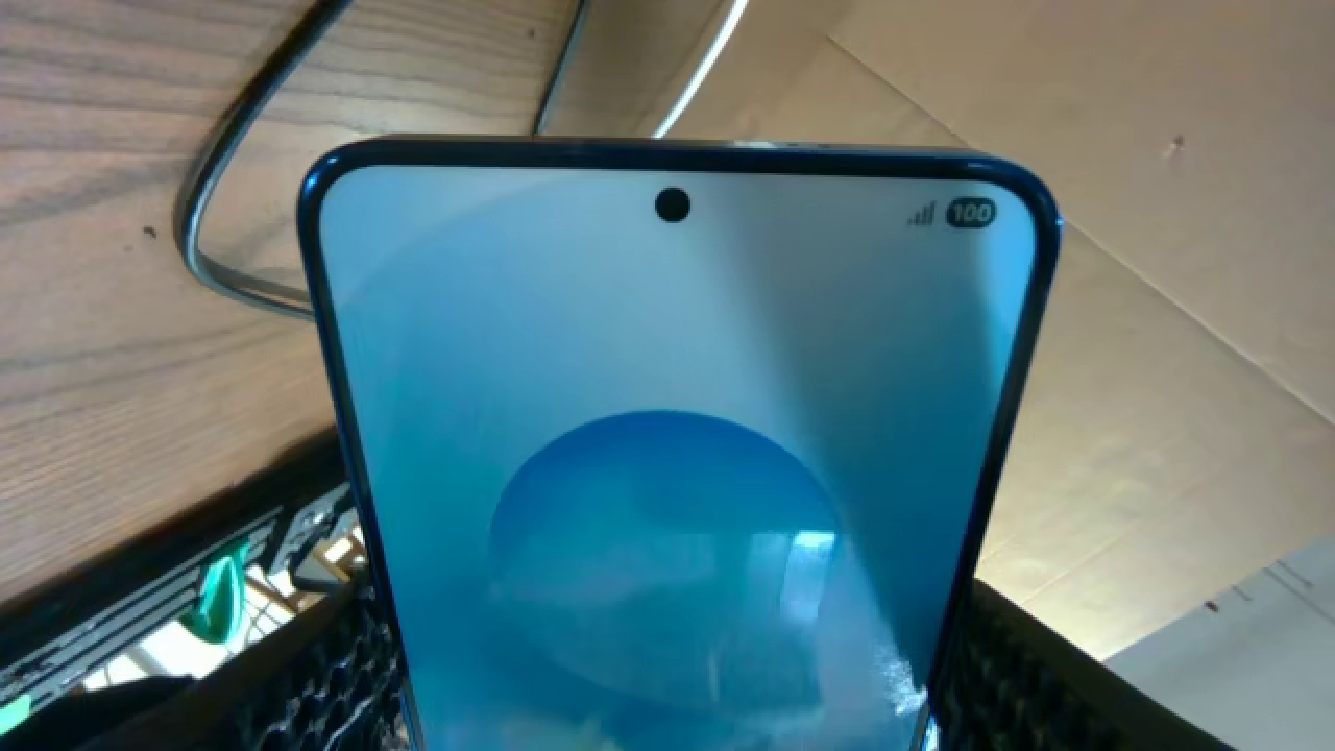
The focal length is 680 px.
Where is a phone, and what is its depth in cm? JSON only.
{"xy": [678, 345], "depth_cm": 7.1}
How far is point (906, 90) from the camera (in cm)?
77.9
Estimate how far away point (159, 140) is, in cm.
17.6
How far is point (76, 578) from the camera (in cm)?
27.8
